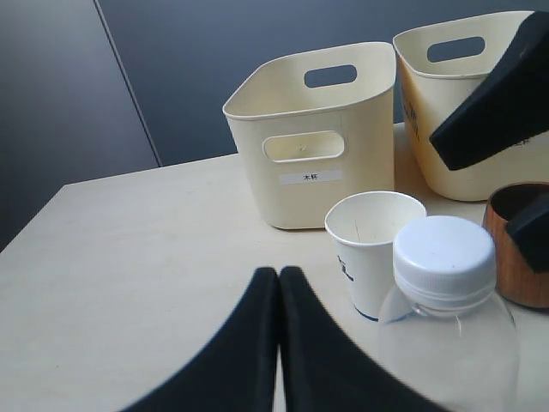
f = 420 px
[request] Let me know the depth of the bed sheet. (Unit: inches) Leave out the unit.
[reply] not in frame
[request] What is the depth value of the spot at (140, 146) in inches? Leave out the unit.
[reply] 42.6
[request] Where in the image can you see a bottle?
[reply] (443, 284)
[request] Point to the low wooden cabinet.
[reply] low wooden cabinet not found
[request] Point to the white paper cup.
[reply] (373, 249)
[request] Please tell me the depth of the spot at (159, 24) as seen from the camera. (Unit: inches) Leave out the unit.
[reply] 37.0
